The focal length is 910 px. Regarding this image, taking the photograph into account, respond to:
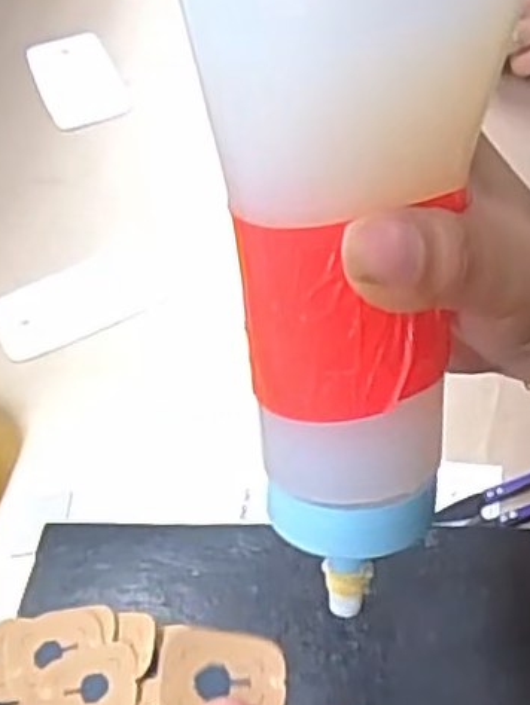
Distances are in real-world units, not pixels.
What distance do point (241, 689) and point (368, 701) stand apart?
96mm

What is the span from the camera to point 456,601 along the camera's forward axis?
37.8cm

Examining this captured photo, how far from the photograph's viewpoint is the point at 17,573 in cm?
44.3

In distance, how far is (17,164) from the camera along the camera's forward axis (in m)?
0.625

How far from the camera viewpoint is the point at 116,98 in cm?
64.5

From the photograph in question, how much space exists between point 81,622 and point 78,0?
20.80 inches

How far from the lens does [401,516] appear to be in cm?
22.3

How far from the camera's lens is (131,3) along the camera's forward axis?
735 mm

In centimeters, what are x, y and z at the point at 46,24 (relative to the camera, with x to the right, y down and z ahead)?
(-16.2, -24.9, 72.3)

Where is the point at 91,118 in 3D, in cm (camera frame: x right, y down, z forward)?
(-11.5, -15.9, 64.4)

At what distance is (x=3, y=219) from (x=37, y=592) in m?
0.275

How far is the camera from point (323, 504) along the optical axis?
219 mm

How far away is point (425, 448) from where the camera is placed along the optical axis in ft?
0.725

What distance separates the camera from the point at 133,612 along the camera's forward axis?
396 mm

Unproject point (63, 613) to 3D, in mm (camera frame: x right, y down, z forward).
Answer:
(-83, 110, 397)
